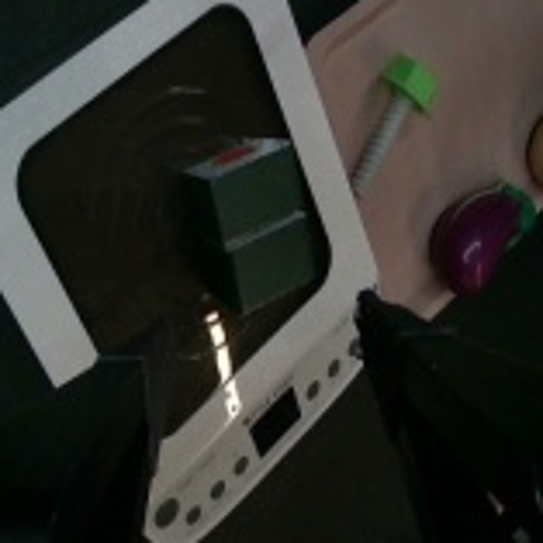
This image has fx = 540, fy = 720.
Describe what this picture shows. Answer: A dim view from above shows dark gripper fingers over a white-framed appliance with a dark surface and a row of buttons, with a dark green box on it and a purple eggplant and a green-headed brush or bolt-like item on a pinkish board beside it.
Find how much deeper the eggplant near column 482, row 236 is than the spot near column 133, row 181 in this image. Use a full sentence. Answer: How much farther the eggplant near column 482, row 236 is than the spot near column 133, row 181 from the camera: 0.08 m.
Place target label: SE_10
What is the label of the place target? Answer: The place target label is SE_10.
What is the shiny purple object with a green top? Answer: A toy eggplant
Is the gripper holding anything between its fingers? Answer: The gripper does not appear to be holding any object between its open fingers.
